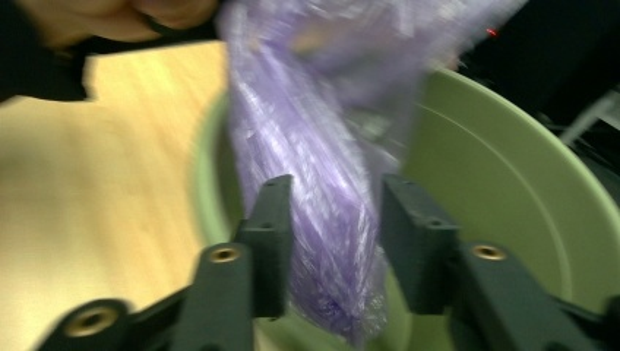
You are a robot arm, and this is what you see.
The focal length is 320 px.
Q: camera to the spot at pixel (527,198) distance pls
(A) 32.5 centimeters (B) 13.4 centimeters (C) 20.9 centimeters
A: (C) 20.9 centimeters
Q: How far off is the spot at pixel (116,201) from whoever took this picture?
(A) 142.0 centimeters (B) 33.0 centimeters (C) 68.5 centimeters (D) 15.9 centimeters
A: (B) 33.0 centimeters
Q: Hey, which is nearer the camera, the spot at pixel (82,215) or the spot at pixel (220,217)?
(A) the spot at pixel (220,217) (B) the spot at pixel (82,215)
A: (A) the spot at pixel (220,217)
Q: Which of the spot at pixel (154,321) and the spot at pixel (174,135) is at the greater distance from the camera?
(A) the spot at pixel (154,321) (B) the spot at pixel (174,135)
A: (B) the spot at pixel (174,135)
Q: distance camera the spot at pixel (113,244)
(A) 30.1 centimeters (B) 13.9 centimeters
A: (A) 30.1 centimeters
